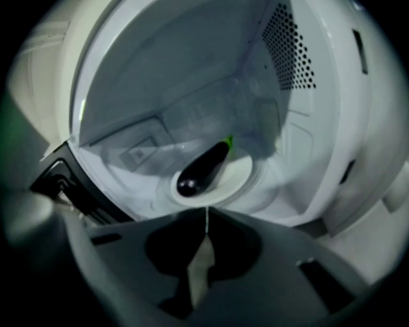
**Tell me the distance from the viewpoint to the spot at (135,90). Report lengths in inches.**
5.0 inches

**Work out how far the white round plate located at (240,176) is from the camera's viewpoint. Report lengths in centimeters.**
13.3 centimeters

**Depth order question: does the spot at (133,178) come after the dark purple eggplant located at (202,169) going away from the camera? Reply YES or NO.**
YES

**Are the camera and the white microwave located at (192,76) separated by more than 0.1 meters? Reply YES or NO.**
YES

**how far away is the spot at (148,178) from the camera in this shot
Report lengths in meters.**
0.232 meters

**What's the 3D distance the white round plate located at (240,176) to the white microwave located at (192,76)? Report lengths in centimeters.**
22.4 centimeters

